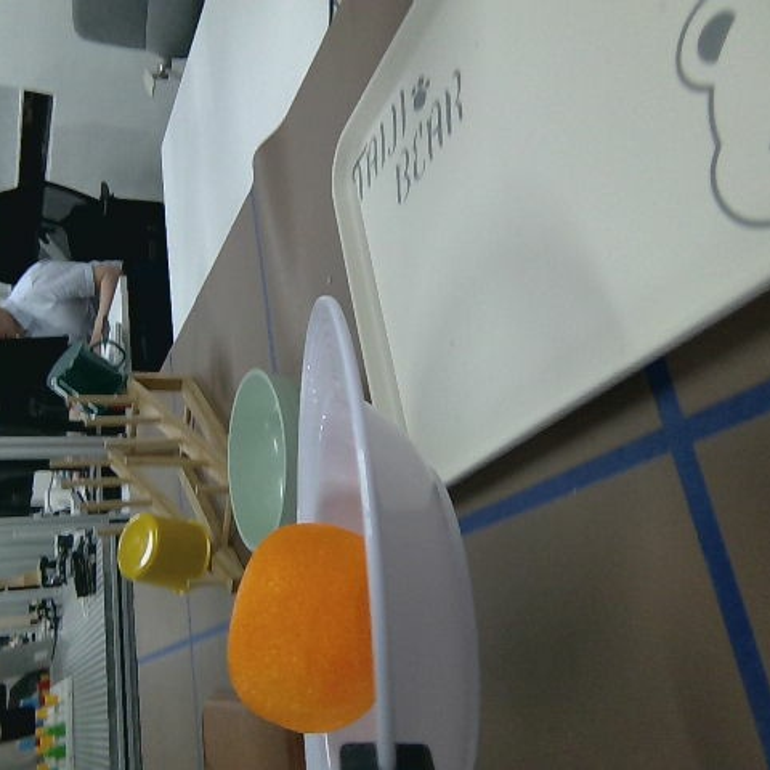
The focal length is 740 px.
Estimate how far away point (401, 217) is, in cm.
47.1
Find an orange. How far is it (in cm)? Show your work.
Pixel: (299, 648)
Edges: (300, 525), (300, 732)
Size in the image = 732 − 525 = 207 px
Actual size ≈ 5.9 cm
Distance from the camera = focal length × actual size / size in the image = 740 × 5.9 / 207 = 21.1 cm
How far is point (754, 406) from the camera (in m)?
0.253
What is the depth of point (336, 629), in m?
0.203
